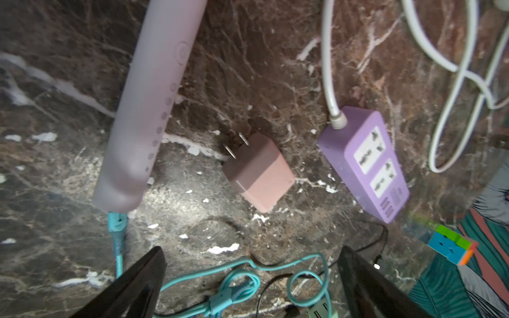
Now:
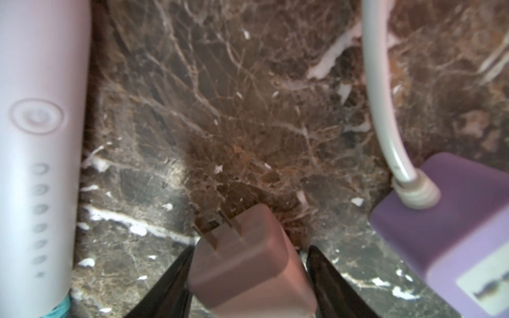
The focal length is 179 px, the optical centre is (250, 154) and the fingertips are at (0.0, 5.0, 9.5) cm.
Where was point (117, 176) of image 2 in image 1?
[187, 108]
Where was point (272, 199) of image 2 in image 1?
[275, 128]
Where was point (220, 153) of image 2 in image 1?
[252, 97]
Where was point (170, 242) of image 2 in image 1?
[213, 160]
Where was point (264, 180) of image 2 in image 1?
[272, 116]
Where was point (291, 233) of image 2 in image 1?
[282, 150]
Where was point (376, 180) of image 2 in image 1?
[321, 119]
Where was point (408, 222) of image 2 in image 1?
[336, 135]
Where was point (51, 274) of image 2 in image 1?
[149, 172]
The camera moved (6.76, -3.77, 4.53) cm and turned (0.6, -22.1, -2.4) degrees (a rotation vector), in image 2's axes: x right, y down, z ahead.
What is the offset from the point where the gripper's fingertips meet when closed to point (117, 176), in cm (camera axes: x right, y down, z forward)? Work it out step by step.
In image 1: (187, 108)
Lens distortion: small
Corrected for the turn = (187, 108) rotated by (-0.6, 22.1, 2.4) degrees = (260, 111)
Parallax in x = 260 - 117 = 143 px
Pixels from centre = 260 - 250 = 10 px
Depth = (focal length * move right - pixels from centre * move ahead) / parallax = (179 * 6.76 - 10 * 4.53) / 143 = (1210.04 - 45.3) / 143 = 1164.74 / 143 = 8.1 cm
Right of the camera = (x - centre x) * depth / focal length = (117 - 250) * 8.1 / 179 = -6.0 cm
Down from the camera = (y - centre y) * depth / focal length = (176 - 154) * 8.1 / 179 = 1.0 cm
Offset = (right, down, depth) - fingertips = (-6.0, 1.0, 8.1) - (0.0, 5.0, 9.5) = (-6.0, -4.0, -1.4) cm
Between the fingers? no
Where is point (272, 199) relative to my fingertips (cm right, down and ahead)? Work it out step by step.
In image 1: (275, 128)
Lens distortion: small
Corrected for the turn = (275, 128) rotated by (-0.6, 22.1, 2.4) degrees = (355, 129)
Parallax in x = 355 - 272 = 83 px
Pixels from centre = 355 - 250 = 105 px
Depth = (focal length * move right - pixels from centre * move ahead) / parallax = (179 * 6.76 - 105 * 4.53) / 83 = (1210.04 - 475.65) / 83 = 734.39 / 83 = 8.8 cm
Right of the camera = (x - centre x) * depth / focal length = (272 - 250) * 8.8 / 179 = 1.1 cm
Down from the camera = (y - centre y) * depth / focal length = (199 - 154) * 8.8 / 179 = 2.2 cm
Offset = (right, down, depth) - fingertips = (1.1, 2.2, 8.8) - (0.0, 5.0, 9.5) = (1.1, -2.8, -0.7) cm
Between the fingers? no
